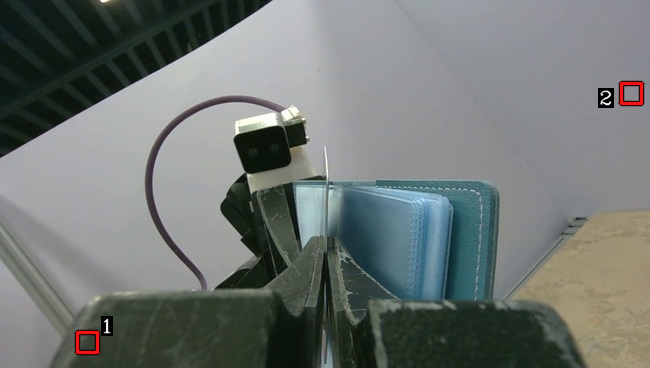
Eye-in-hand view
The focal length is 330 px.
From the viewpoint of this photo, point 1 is 1.2 inches away.
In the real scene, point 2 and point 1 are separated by 31.1 inches, point to point.
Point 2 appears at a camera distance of 22.6 inches.
